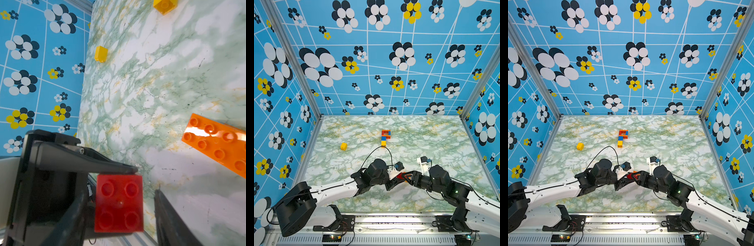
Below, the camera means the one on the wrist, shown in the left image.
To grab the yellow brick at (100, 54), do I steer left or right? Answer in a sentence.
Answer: With respect to the fingers, the yellow brick at (100, 54) is located on the left.
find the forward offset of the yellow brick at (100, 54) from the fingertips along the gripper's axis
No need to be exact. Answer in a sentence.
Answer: Projected onto the approach axis, the distance from the fingertips to the yellow brick at (100, 54) comes to 44 cm.
